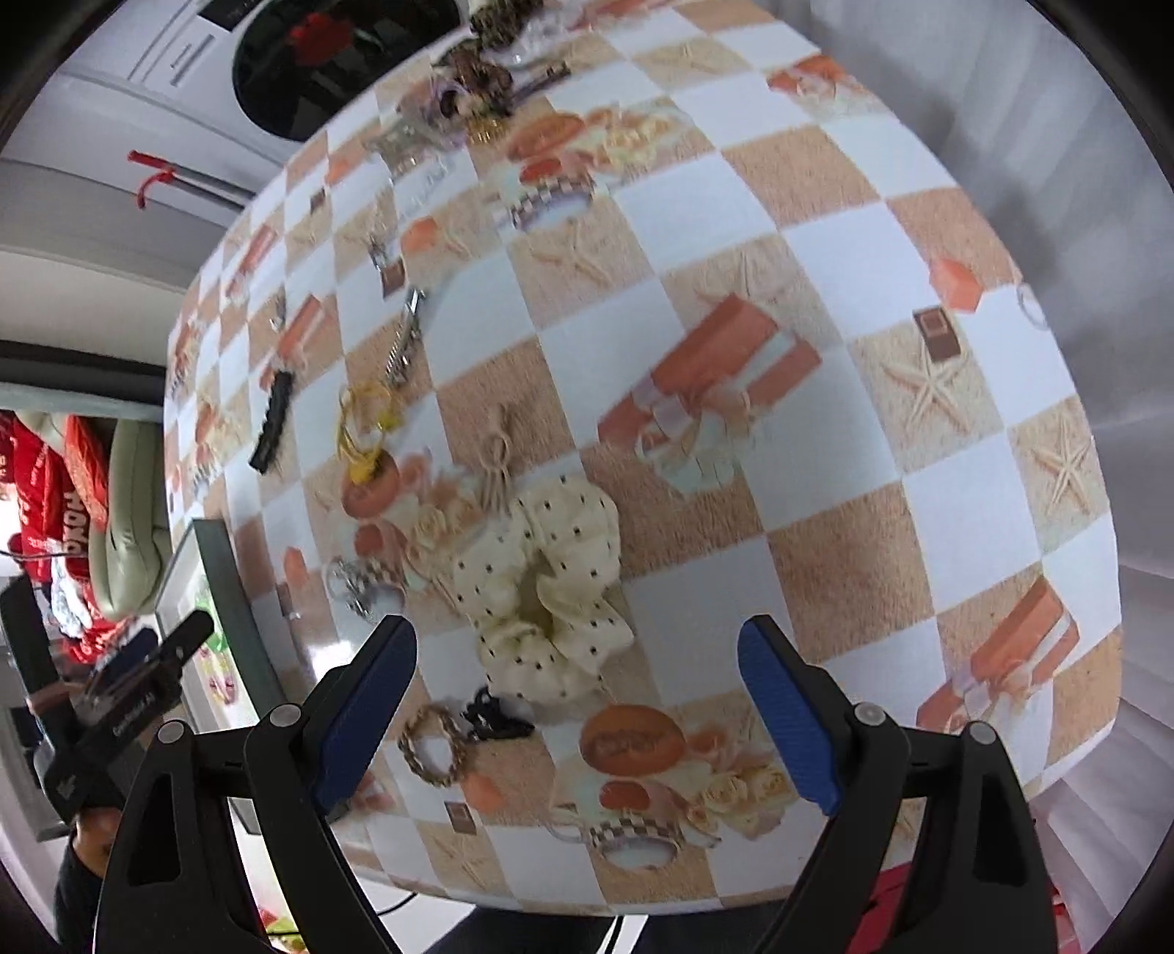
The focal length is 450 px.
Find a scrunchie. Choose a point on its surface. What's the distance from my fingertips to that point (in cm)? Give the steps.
Where the fingertips would meet: pixel (579, 625), depth ≈ 12.9 cm
Scrunchie: pixel (532, 581), depth ≈ 18.5 cm
Ahead = object depth − fingertip depth = 18.5 − 12.9 = 5.6 cm
Right of the fingertips ≈ -1.9 cm
Down from the fingertips ≈ -0.3 cm
Straight-line distance = √(ahead² + right² + down²) = √(5.6² + (-1.9)² + (-0.3)²) = 5.9 cm
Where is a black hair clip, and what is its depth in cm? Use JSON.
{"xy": [263, 459], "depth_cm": 29.2}
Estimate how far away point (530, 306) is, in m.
0.220
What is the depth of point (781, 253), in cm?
17.5
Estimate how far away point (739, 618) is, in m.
0.182
